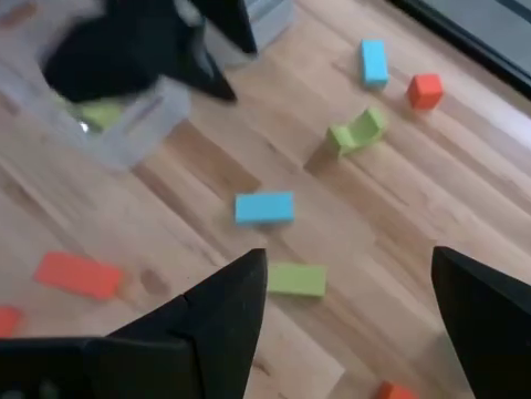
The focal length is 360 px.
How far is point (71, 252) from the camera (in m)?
0.369
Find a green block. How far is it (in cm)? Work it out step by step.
Position in the image: (294, 278)
Opposite edges: (295, 294), (298, 263)
Span in pixels = √((298 − 295)² + (294 − 263)²) = 31 px
Actual span ≈ 3.1 cm
Depth = focal length × actual span ÷ span in pixels = 360 × 3.1 ÷ 31 = 36.0 cm
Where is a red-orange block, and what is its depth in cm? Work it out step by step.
Position in the image: (425, 92)
Opposite edges: (407, 91), (443, 91)
Span in pixels = 443 − 407 = 36 px
Actual span ≈ 4.3 cm
Depth = focal length × actual span ÷ span in pixels = 360 × 4.3 ÷ 36 = 43.0 cm
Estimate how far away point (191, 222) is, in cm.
38.8
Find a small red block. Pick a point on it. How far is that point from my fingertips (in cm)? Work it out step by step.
Where the fingertips would meet: pixel (355, 261), depth ≈ 10.9 cm
Small red block: pixel (87, 277), depth ≈ 33.6 cm
Forward = object depth − fingertip depth = 33.6 − 10.9 = 22.7 cm
Right of the fingertips ≈ -23.0 cm
Down from the fingertips ≈ 5.5 cm
Straight-line distance = √(forward² + right² + down²) = √(22.7² + (-23.0)² + 5.5²) = 32.8 cm
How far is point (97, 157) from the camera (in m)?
0.401
